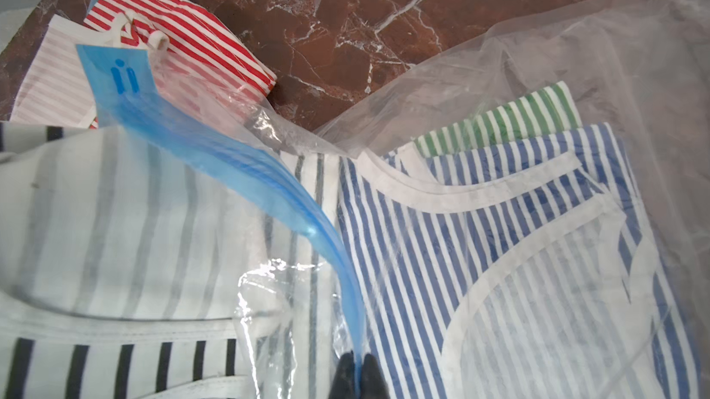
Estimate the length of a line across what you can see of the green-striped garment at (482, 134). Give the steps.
Real size ≈ 12.1 cm
Edges: (421, 155), (573, 103)
Size in the image = sqrt((573 - 421)^2 + (155 - 103)^2) = 161 px
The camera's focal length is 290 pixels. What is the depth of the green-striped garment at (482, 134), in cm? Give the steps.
Depth = focal length * real size / size in the image = 290 * 12.1 / 161 = 21.8 cm
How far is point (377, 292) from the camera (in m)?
0.217
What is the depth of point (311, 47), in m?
0.286
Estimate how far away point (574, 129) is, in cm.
21.7
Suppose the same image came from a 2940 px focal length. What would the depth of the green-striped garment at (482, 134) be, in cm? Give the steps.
Depth = focal length * real size / size in the image = 2940 * 12.1 / 161 = 221.0 cm
